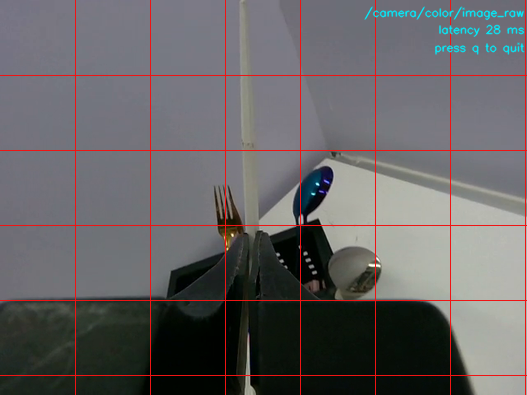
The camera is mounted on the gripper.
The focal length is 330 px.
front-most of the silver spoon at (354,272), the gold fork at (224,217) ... silver spoon
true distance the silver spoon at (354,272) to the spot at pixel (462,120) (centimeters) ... 31.6
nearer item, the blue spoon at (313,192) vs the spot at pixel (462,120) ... blue spoon at (313,192)
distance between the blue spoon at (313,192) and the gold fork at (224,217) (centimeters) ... 10.5
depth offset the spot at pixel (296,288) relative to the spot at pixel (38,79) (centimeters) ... -28.5
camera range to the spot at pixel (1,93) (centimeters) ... 35.3
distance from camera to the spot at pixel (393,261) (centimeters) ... 43.7
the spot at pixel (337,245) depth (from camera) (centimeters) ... 49.4
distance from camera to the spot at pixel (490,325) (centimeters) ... 33.6
